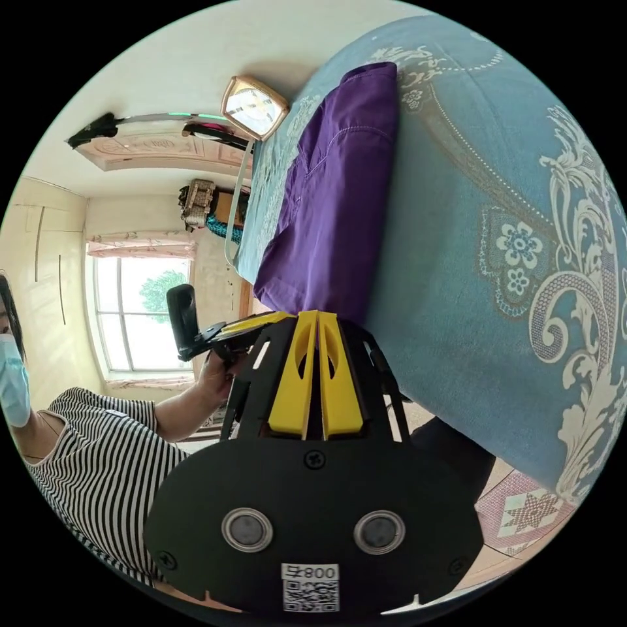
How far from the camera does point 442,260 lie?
0.105 meters

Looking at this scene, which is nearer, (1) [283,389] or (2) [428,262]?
(1) [283,389]

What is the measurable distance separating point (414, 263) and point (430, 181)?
0.228ft

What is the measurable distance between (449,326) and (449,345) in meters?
0.012

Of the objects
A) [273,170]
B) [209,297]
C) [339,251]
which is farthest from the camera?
[209,297]

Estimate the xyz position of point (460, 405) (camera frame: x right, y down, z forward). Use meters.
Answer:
(0.096, 0.057, 0.091)

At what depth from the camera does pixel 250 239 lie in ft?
2.040

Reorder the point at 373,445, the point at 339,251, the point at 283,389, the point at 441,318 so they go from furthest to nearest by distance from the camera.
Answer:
the point at 339,251, the point at 441,318, the point at 283,389, the point at 373,445

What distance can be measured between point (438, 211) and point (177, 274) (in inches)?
108.82

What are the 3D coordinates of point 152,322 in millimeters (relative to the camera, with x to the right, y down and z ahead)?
(-2417, 50, 2081)

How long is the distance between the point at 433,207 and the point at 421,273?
0.172 feet

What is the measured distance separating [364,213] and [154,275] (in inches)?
112.66

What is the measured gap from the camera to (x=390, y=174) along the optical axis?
132 millimetres

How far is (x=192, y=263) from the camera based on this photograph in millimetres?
1971

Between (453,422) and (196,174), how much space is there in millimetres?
2039

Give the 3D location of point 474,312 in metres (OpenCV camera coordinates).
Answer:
(0.097, -0.004, 0.087)

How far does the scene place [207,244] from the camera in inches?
77.78

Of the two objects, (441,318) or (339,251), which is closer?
(441,318)

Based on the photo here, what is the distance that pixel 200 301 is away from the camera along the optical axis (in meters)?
2.195

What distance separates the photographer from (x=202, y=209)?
1.328 m

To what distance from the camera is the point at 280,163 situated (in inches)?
16.29

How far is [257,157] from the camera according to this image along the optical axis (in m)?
0.643

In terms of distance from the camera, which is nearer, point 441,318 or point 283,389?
point 283,389
